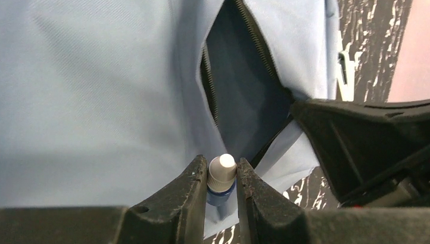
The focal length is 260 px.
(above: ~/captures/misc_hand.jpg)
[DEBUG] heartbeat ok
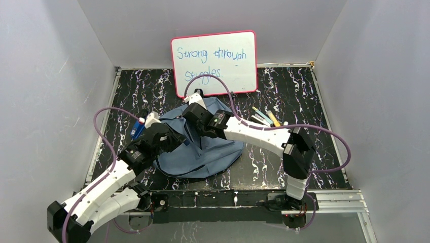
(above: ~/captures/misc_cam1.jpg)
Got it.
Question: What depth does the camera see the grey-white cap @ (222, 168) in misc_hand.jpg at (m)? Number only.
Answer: 0.126

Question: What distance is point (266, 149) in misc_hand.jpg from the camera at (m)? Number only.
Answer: 0.212

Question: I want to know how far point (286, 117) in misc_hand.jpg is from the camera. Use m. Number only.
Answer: 0.208

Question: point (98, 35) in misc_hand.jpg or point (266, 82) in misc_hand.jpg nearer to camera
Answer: point (98, 35) in misc_hand.jpg

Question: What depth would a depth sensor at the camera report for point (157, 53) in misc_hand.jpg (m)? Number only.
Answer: 0.199

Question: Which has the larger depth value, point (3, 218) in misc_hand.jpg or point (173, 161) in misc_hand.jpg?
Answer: point (173, 161) in misc_hand.jpg

